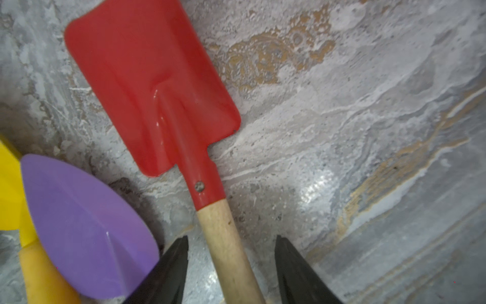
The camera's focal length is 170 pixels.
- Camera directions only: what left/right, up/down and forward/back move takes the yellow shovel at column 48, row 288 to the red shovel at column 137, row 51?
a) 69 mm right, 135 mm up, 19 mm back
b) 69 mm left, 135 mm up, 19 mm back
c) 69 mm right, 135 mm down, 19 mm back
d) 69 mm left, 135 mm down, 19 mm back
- a
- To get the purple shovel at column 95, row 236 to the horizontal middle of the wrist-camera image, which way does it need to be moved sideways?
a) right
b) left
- a
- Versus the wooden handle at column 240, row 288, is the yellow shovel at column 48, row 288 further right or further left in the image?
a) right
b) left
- b
